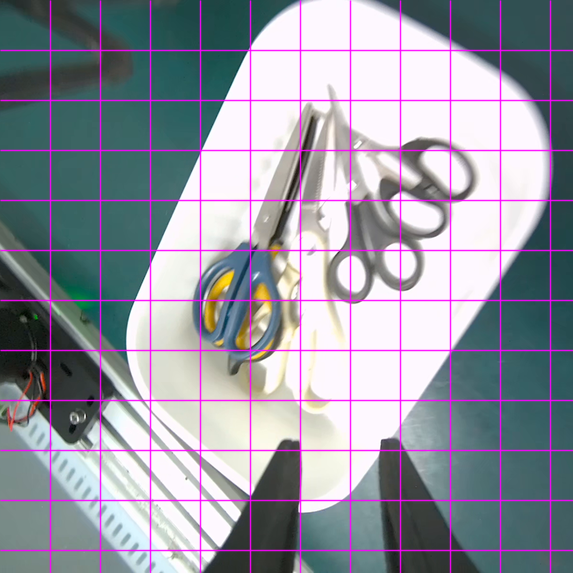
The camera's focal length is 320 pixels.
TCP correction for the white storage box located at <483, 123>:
Right: 0.089 meters, up: 0.082 meters
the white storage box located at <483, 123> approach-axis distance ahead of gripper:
0.146 meters
